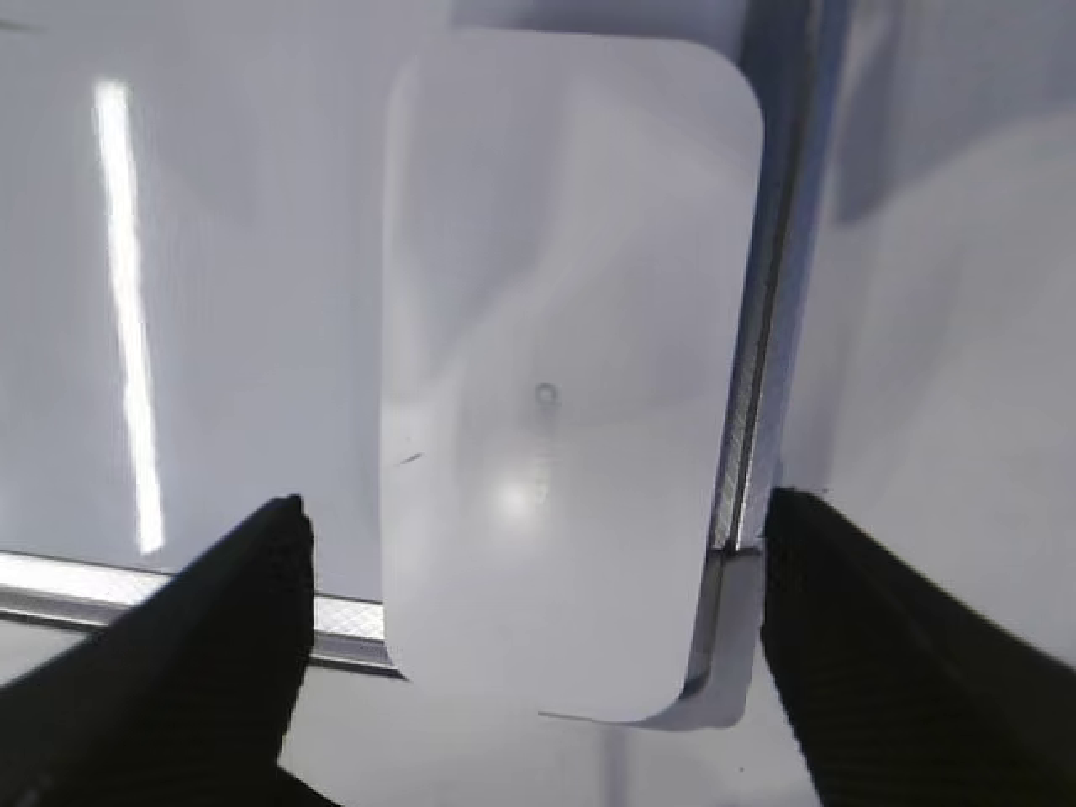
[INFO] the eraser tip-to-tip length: 126 mm
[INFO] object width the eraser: 60 mm
